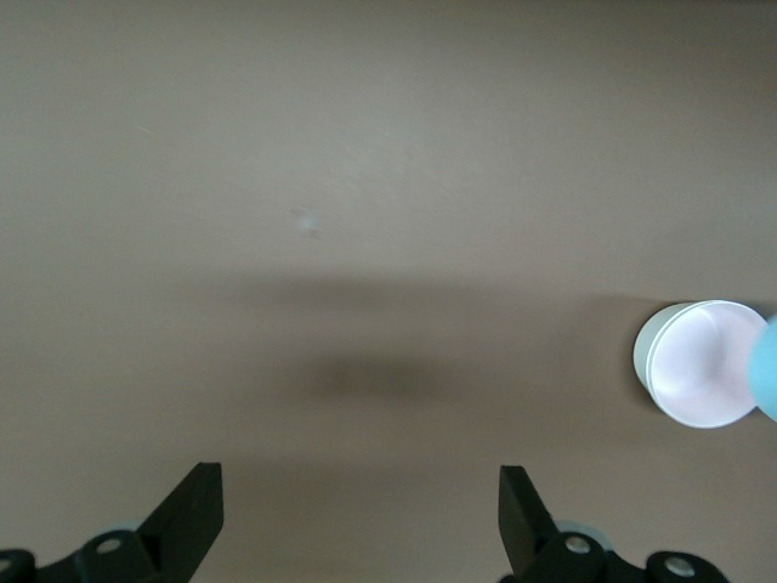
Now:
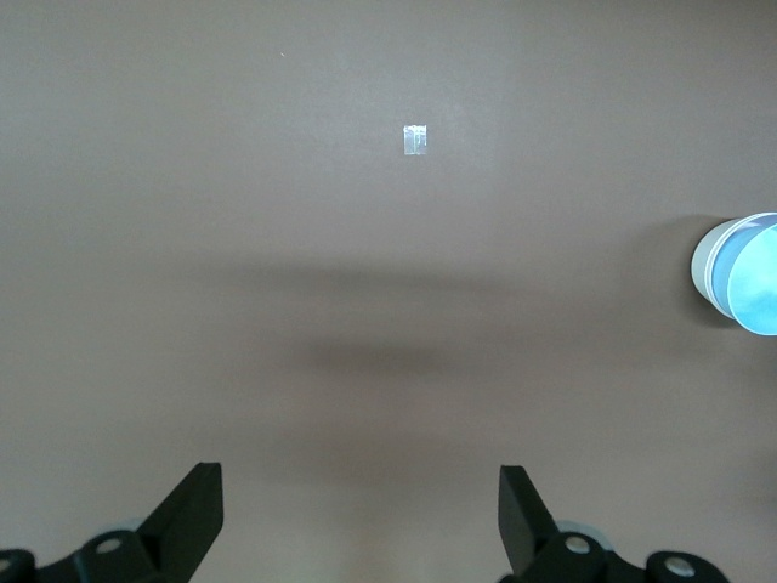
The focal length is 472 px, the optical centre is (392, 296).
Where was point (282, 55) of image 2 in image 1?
[141, 134]
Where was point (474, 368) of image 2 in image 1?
[386, 487]
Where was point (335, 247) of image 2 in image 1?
[215, 351]
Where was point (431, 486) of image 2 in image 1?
out of view
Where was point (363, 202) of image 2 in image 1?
[245, 300]
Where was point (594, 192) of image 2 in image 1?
[515, 284]
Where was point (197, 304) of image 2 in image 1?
[51, 420]
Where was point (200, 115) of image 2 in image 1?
[46, 203]
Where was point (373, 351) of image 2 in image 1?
[266, 470]
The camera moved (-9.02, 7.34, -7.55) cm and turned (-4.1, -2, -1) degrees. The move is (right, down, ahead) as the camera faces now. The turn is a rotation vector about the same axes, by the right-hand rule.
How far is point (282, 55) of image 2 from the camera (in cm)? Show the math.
Match in image 1: (141, 134)
Lens distortion: small
Corrected for the turn = (141, 134) rotated by (4.1, 2, 1) degrees = (158, 94)
Shift in x = 158 - 282 = -124 px
Pixels from centre = 158 - 392 = -234 px
Depth = (focal length * move right - pixels from centre * move ahead) / shift = (472 * (-9.02) - (-234) * (-7.55)) / (-124) = (-4257.44 - 1766.7) / (-124) = -6024.14 / (-124) = 48.6 cm
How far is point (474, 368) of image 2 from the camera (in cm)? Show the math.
Match in image 1: (386, 487)
Lens distortion: small
Corrected for the turn = (386, 487) rotated by (4.1, 2, 1) degrees = (399, 449)
Shift in y = 449 - 368 = 81 px
Pixels from centre = 449 - 296 = 153 px
Depth = (focal length * move down - pixels from centre * move ahead) / shift = (472 * 7.34 - 153 * (-7.55)) / 81 = (3464.48 - (-1155.15)) / 81 = 4619.63 / 81 = 57.0 cm
